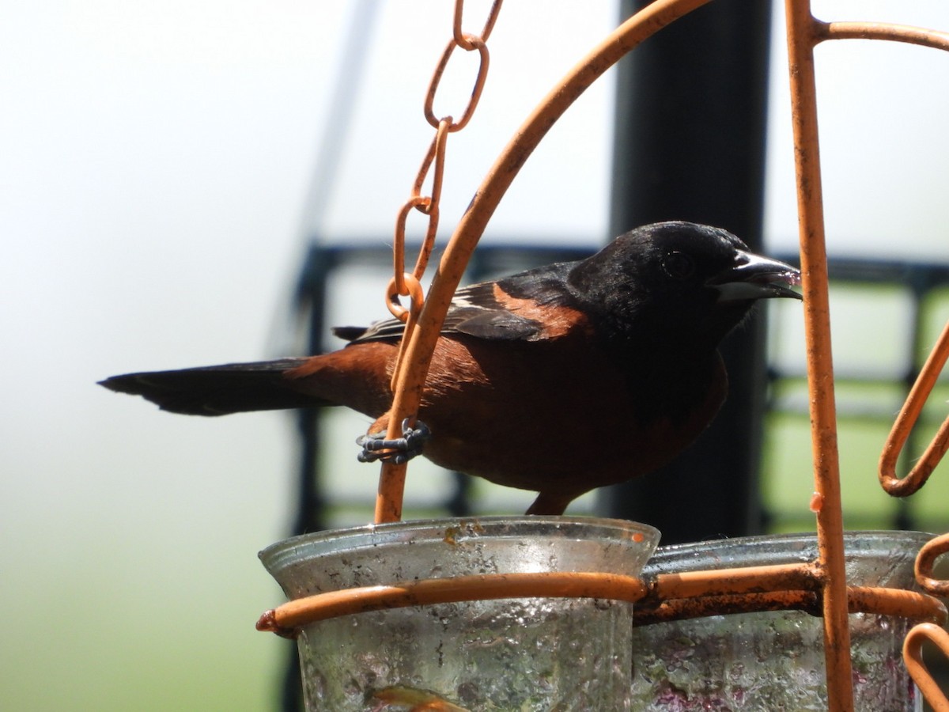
**Question:** i wonder if the bird is wider than 100 mm
(yes/no)
**Answer:** No

**Question:** Length of the bird (longest side)? Answer in millimeters. No need to be exact.
**Answer:** 160

**Question:** Depth to the bird, please. Answer in millimeters. No need to be exact.
**Answer:** 393

